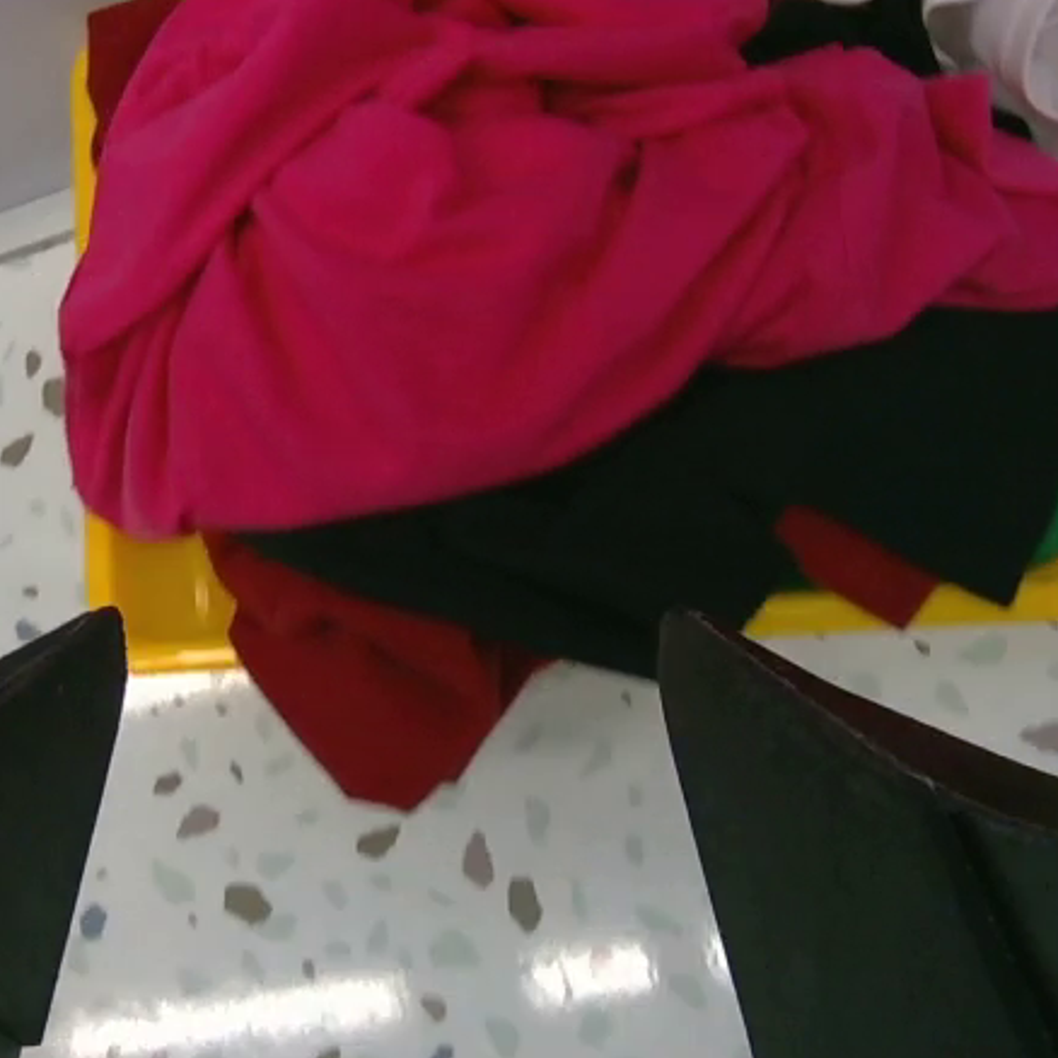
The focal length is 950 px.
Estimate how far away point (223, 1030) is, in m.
0.381
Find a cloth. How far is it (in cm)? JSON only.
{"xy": [445, 196], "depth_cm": 22.5}
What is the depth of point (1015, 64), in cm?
28.0
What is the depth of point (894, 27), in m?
0.296
